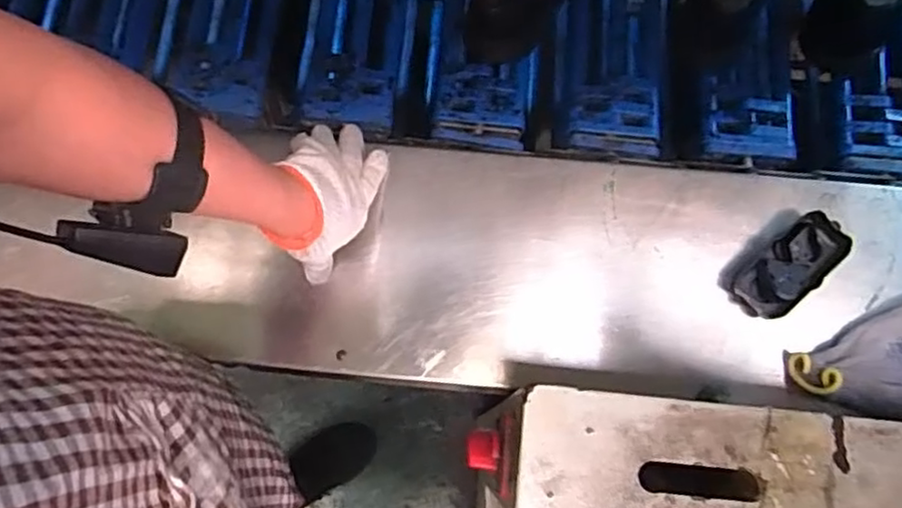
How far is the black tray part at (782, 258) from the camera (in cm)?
61.6
